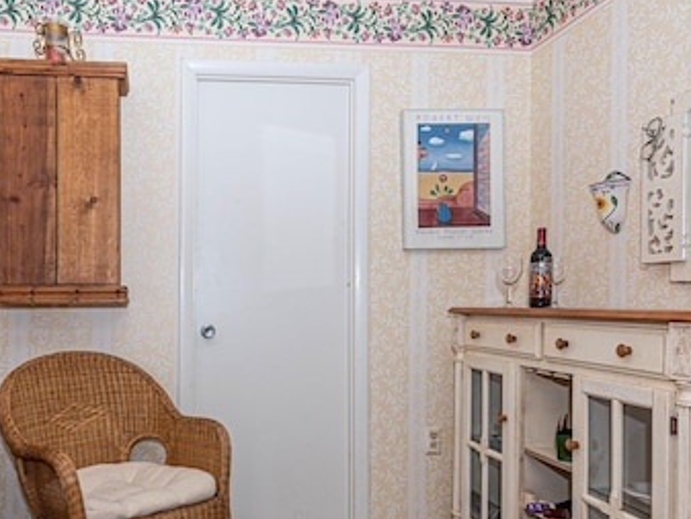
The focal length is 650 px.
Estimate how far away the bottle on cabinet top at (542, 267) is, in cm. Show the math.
Edges: (541, 226), (541, 308)
Real span ≈ 32.3 cm
Apparent span = 308 - 226 = 82 px
Depth = focal length · real span / apparent span = 650 · 32.3 / 82 = 256.0 cm
